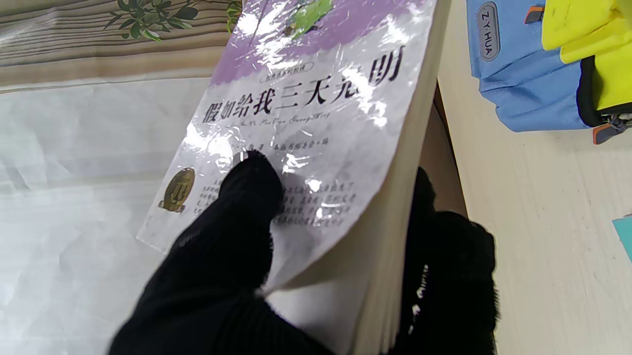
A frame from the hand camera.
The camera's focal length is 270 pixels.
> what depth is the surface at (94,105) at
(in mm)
644 millimeters
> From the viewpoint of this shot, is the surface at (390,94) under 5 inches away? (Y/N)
Y
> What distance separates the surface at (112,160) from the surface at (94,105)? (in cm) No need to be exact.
16 centimeters
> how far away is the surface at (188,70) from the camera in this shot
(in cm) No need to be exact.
65 centimeters
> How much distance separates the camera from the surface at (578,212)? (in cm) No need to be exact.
28 centimeters
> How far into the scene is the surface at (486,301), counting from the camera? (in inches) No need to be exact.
3 inches
